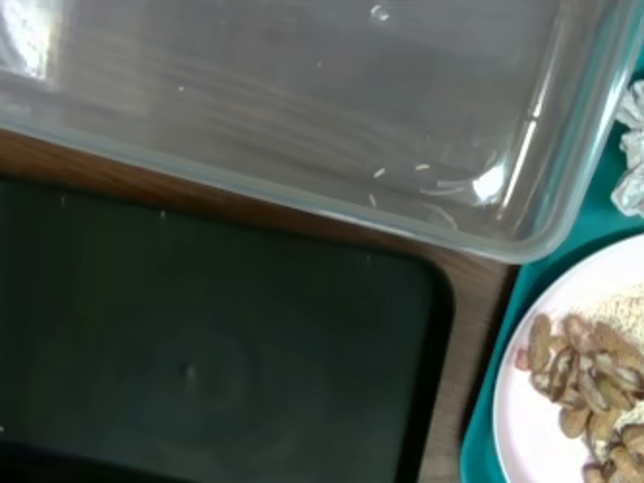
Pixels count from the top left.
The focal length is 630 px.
Input: Is the separation between point x=190, y=80 and the camera under 600 millimetres?
Output: yes
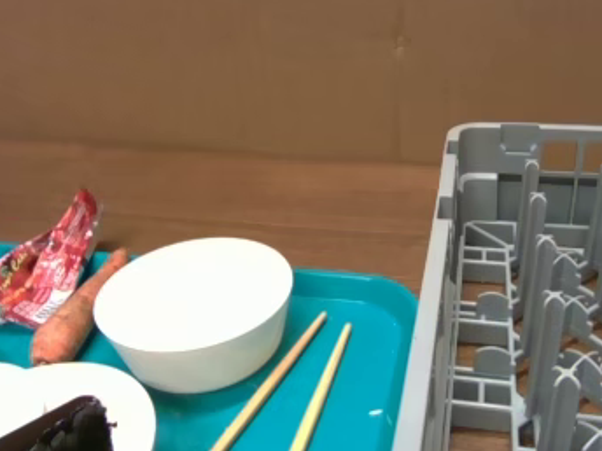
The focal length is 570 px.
Input: Is the separation between point x=378, y=93 and the camera under 300 millimetres?
Output: no
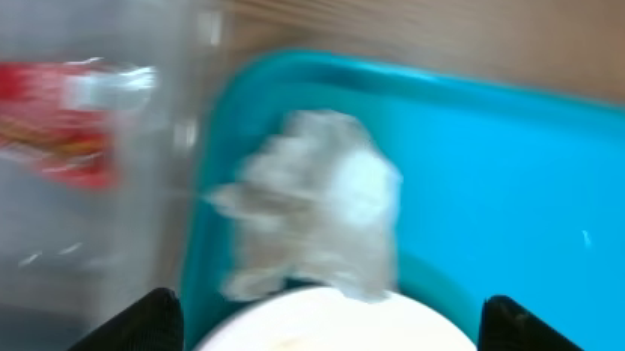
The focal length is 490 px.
Input: Is the separation between point x=267, y=12 and the camera under 500 millimetres?
Output: yes
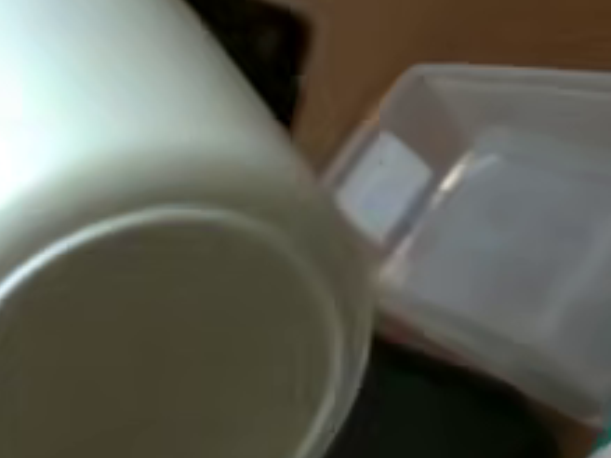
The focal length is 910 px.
Input: Is the separation between point x=475, y=420 and the camera under 1000 millimetres?
Output: yes
